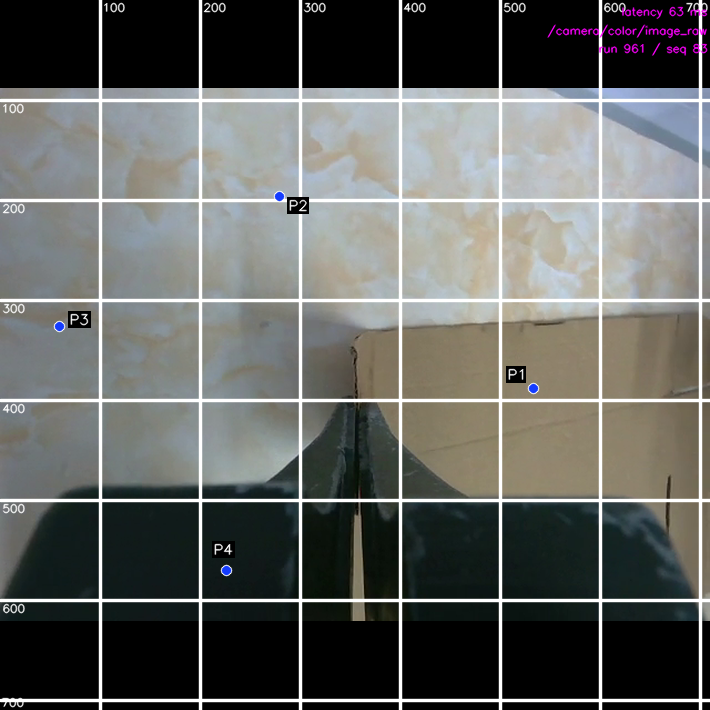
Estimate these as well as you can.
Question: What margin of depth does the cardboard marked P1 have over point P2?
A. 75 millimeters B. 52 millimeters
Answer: A

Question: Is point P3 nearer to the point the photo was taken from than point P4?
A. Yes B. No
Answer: B

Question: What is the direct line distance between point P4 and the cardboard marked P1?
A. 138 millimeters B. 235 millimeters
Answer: B

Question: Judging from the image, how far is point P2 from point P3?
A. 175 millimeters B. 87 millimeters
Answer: B

